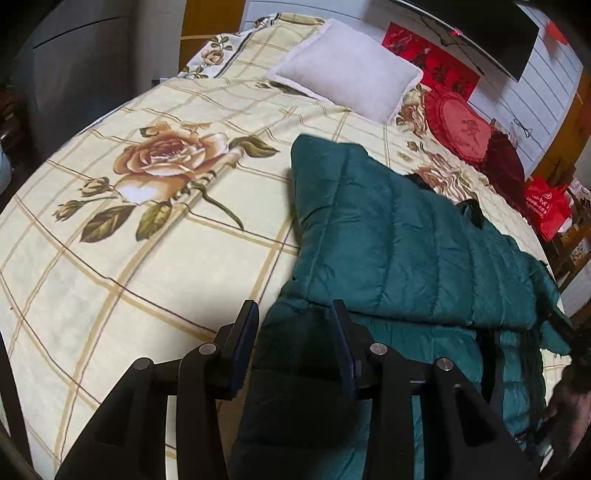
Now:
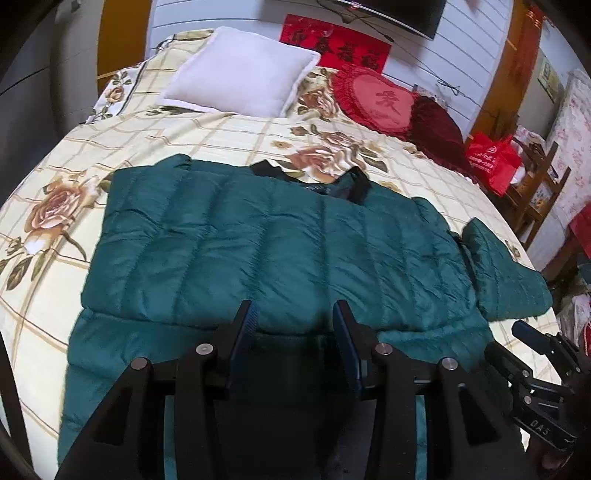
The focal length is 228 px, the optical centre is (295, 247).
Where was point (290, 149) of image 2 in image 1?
[413, 163]
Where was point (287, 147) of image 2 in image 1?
[410, 160]
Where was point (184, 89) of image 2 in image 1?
[300, 72]
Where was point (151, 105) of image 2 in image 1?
[258, 77]
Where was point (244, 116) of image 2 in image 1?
[359, 115]
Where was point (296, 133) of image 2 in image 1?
[411, 147]
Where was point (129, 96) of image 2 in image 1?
[229, 62]
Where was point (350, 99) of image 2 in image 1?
[439, 120]
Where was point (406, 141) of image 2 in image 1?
[480, 172]
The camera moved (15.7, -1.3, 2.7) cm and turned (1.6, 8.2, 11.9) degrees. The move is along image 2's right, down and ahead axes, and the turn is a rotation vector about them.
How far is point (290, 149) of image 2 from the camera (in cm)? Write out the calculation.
Match in image 1: (413, 163)
Lens distortion: too large to triangulate
Depth ≈ 42.0 cm
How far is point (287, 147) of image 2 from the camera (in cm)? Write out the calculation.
Match in image 1: (410, 160)
Lens distortion: too large to triangulate
Depth ≈ 42.5 cm
